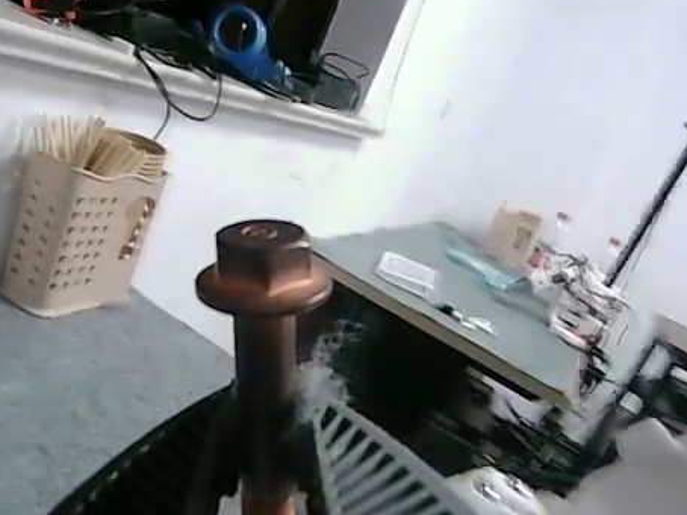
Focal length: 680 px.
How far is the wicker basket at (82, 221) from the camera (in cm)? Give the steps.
Real size ≈ 13.3 cm
Edge pixels: (17, 223), (138, 253)
Apparent size = √((138 - 17)² + (253 - 223)²) = 125 px
Distance = focal length × real size / apparent size = 680 × 13.3 / 125 = 72.4 cm
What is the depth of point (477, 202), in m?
2.122
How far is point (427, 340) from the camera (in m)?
1.431
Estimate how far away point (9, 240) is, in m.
0.720
